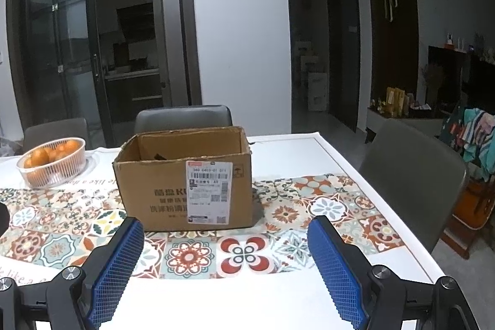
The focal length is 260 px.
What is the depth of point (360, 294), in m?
0.066
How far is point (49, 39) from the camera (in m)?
1.548
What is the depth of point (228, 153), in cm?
55.2
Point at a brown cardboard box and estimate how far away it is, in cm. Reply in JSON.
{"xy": [149, 167], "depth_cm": 40.6}
